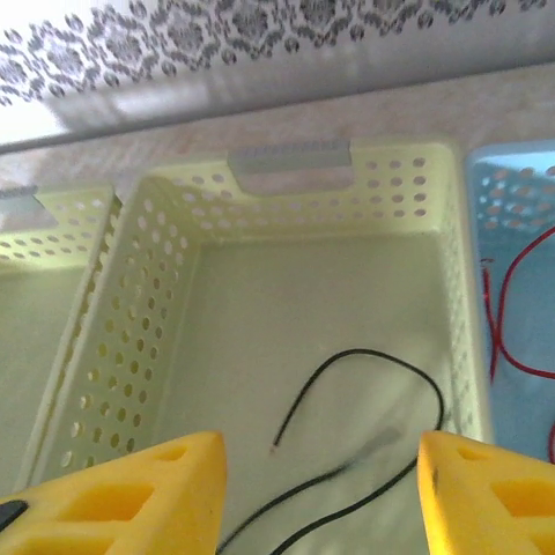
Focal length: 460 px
In the gripper's forward direction, the gap from the tips to the blue basket near (527,162) measures 19.0 centimeters.
Aligning the claw with the blue basket near (527,162) in the tool frame takes 11.8 centimeters to the right and 2.2 centimeters up.
